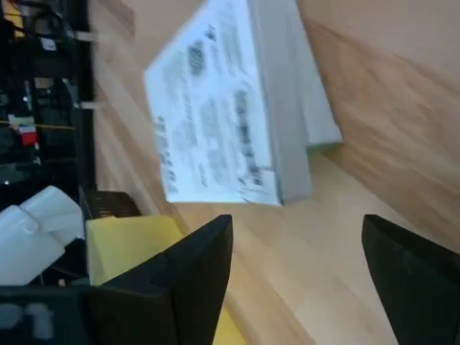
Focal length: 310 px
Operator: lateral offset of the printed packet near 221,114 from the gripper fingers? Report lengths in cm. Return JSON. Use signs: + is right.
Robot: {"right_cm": -3.1}
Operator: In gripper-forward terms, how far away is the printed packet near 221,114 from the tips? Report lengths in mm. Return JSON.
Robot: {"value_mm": 31}
